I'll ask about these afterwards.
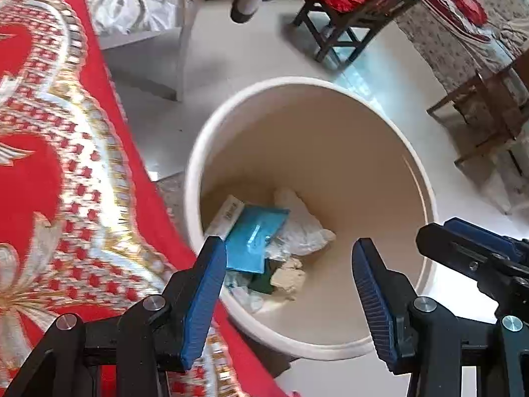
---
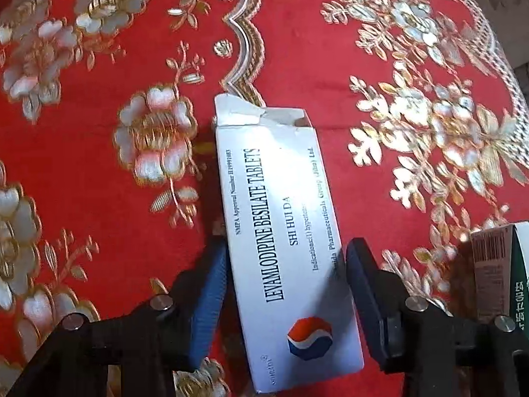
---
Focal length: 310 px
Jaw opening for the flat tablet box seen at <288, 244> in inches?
1.7

